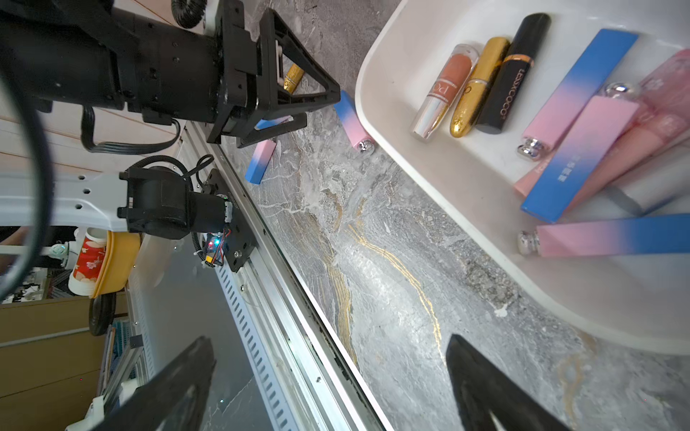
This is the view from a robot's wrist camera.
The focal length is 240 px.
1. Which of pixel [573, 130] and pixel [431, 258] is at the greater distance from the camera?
Pixel [431, 258].
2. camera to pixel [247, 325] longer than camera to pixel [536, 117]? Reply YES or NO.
YES.
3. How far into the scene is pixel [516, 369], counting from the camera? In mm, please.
177 mm.
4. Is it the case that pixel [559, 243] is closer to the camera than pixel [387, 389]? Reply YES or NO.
YES.
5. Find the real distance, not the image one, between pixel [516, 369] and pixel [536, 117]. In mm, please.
170 mm.
